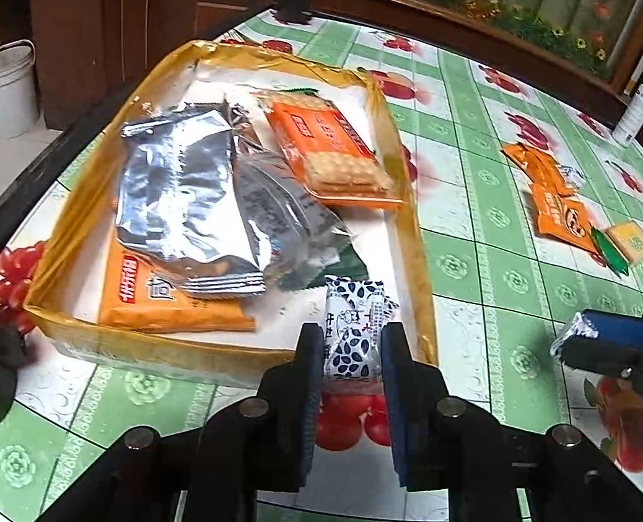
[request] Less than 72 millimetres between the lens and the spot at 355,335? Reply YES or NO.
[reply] NO.
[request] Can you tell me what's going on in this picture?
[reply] A black robotic gripper is at a small spotted packet beside a yellow-rimmed tray of snack packages, on a table with a green and white checked cover printed with fruit.
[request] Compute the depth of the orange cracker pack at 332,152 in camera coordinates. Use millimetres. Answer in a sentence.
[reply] In camera coordinates, the orange cracker pack at 332,152 has a depth of 225 millimetres.
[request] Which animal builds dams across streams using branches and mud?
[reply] The beaver.
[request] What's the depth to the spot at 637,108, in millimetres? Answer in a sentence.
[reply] The image puts the spot at 637,108 at a depth of 498 millimetres.
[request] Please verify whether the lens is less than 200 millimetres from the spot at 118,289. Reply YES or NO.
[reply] YES.
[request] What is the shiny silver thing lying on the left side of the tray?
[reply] It is a silver foil packet.
